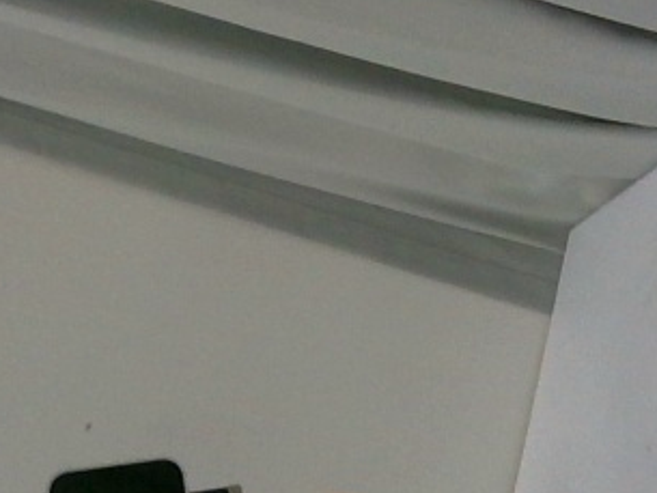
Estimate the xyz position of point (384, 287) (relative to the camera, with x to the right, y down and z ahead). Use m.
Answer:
(0.058, 0.044, 0.896)

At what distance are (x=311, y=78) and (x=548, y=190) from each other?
280 millimetres

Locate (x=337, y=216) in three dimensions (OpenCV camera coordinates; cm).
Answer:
(0.9, -3.0, 90.5)

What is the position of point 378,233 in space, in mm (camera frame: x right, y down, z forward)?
(52, -12, 908)

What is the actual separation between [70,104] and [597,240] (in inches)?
20.59

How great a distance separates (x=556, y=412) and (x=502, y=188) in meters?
0.221

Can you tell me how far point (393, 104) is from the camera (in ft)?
2.287

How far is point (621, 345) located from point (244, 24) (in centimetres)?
40.0

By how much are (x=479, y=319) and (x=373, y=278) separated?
4.71 inches

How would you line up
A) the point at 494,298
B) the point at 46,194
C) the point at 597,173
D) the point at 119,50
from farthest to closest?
the point at 494,298, the point at 46,194, the point at 597,173, the point at 119,50

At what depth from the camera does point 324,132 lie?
0.785 meters

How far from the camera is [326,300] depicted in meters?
0.883

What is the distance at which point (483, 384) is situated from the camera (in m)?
0.888

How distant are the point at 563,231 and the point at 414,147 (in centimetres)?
22.2

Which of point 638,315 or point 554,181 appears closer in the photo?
point 638,315

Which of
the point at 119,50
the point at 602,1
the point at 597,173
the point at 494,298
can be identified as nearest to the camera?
the point at 602,1

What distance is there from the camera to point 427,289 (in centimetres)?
90.3

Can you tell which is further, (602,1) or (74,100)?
(74,100)

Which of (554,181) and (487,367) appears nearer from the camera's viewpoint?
(554,181)

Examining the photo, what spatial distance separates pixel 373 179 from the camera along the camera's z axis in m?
0.865

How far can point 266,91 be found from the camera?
0.712 m

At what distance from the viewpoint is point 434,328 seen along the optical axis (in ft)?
2.934

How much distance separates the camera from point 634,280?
28.96 inches
